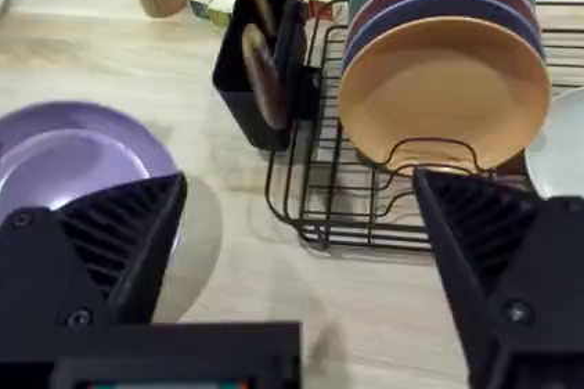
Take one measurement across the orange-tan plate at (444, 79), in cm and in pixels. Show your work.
Real size ≈ 17.5 cm
Edges: (338, 96), (549, 92)
Apparent size = √((549 − 338)² + (96 − 92)²) = 211 px
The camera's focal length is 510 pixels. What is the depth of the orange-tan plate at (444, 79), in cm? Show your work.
Distance from the camera = focal length × real size ÷ apparent size = 510 × 17.5 ÷ 211 = 42.3 cm
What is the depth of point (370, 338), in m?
0.43
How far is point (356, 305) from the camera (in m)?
0.45
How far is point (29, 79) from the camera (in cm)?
64.5
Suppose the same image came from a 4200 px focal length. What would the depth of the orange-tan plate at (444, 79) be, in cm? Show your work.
Distance from the camera = focal length × real size ÷ apparent size = 4200 × 17.5 ÷ 211 = 348.3 cm
